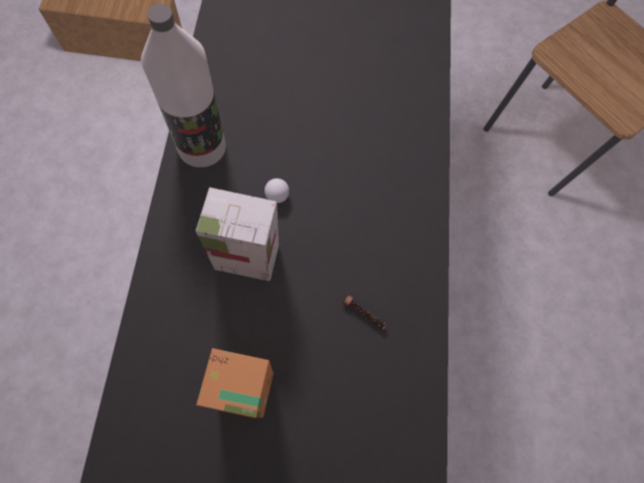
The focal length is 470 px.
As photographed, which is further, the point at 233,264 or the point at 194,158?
the point at 194,158

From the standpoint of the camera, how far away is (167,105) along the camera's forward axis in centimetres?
69.4

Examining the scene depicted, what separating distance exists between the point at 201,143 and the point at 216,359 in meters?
0.389

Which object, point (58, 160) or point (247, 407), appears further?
point (58, 160)

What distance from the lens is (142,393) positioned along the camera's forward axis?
0.724m

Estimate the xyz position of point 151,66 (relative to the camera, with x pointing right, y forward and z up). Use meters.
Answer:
(-0.229, 0.635, 0.236)

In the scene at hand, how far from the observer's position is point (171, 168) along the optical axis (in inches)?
33.77

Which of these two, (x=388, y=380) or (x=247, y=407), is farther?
(x=388, y=380)

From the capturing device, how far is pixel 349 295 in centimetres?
78.3

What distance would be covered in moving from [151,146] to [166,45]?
1.366 m

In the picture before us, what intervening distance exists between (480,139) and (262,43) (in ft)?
4.291

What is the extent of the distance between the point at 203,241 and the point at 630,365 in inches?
67.76

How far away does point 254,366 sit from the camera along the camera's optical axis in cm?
56.5

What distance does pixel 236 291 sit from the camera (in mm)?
789

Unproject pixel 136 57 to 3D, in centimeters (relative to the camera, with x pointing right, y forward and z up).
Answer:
(-78.6, 199.8, 77.9)

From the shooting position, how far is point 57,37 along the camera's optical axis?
193.3cm

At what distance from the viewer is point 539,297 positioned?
1.780m

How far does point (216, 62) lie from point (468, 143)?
4.397ft

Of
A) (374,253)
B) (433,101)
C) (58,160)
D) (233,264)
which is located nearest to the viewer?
(233,264)

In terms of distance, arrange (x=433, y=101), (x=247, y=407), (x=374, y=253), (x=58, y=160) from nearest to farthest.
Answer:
1. (x=247, y=407)
2. (x=374, y=253)
3. (x=433, y=101)
4. (x=58, y=160)

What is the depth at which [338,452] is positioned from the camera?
71.4 centimetres

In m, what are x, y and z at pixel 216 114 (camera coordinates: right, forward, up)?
(-0.173, 0.775, 0.208)

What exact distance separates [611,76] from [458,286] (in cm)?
87.5
